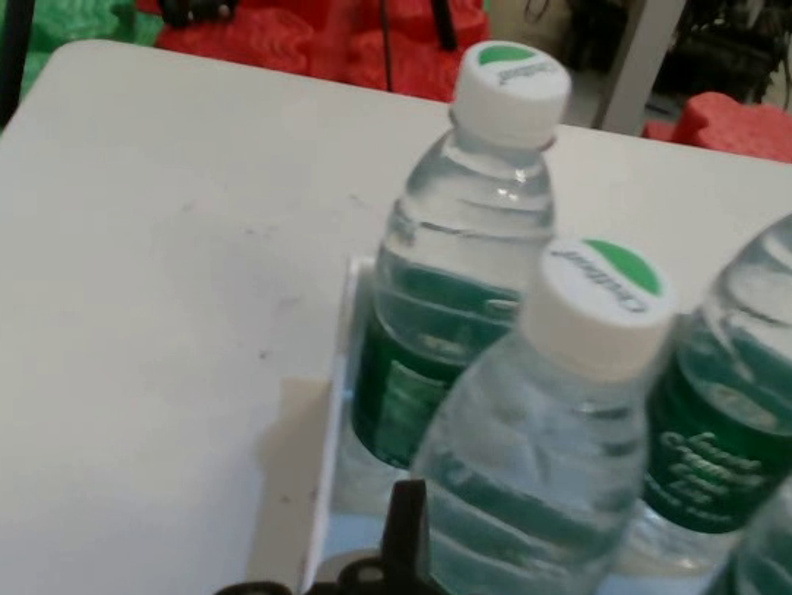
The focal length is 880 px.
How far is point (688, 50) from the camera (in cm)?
175.7
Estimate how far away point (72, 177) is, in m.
0.471
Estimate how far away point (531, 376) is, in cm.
19.4
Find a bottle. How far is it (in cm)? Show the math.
Position in the image: (531, 461)
Edge pixels: (455, 386), (643, 465)
Size in pixels = sqrt((643 - 455)**2 + (465 - 386)**2) = 204 px
Actual size ~ 4.9 cm
Depth = focal length * actual size / size in pixels = 880 * 4.9 / 204 = 21.1 cm
